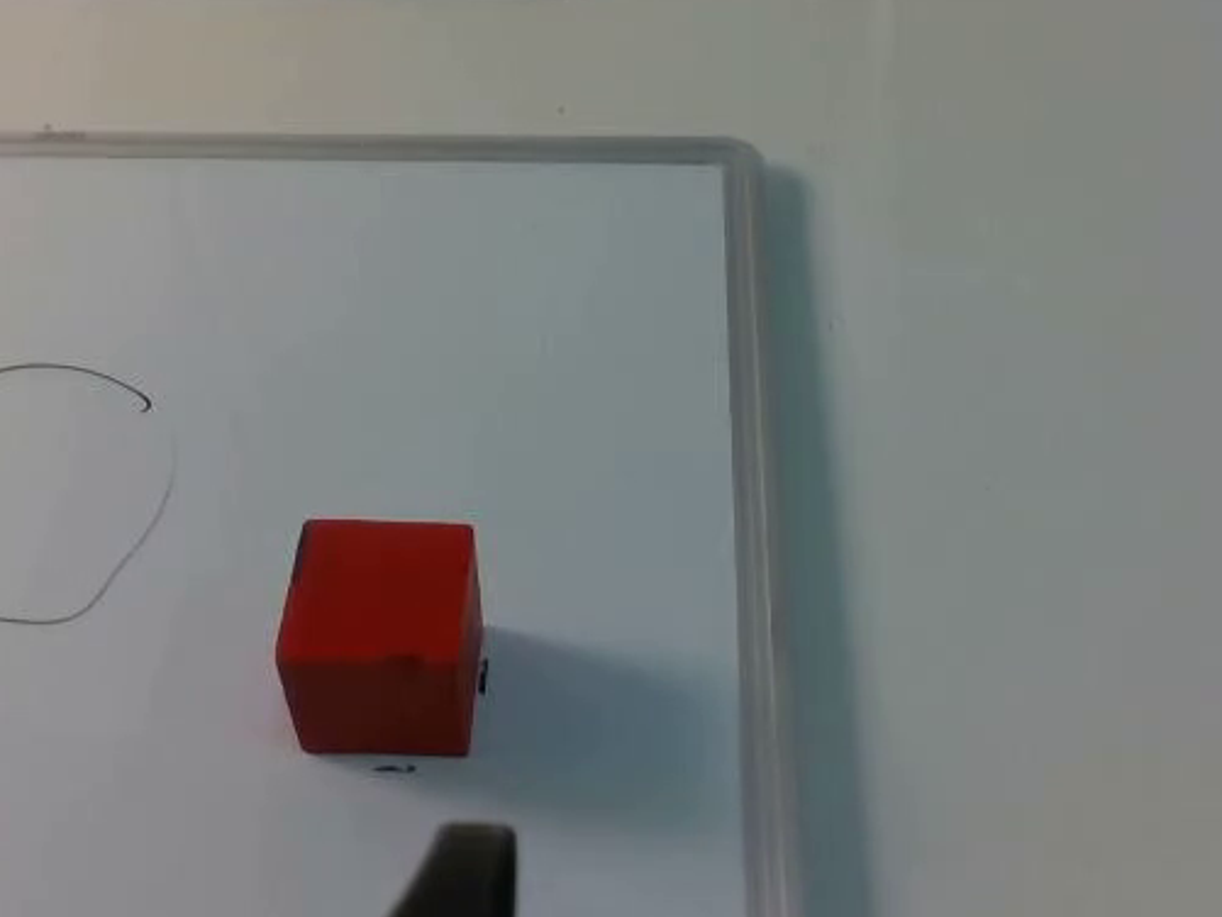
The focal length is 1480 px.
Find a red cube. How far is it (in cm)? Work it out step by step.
Location: (384, 623)
Endpoints: (376, 751), (382, 522)
Size in the image = sqrt((382 - 376)^2 + (751 - 522)^2) = 229 px
Physical size ≈ 6.6 cm
Depth = focal length * physical size / size in the image = 1480 * 6.6 / 229 = 42.7 cm
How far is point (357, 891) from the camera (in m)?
0.407
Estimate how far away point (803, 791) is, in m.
0.429
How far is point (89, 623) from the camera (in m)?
0.468
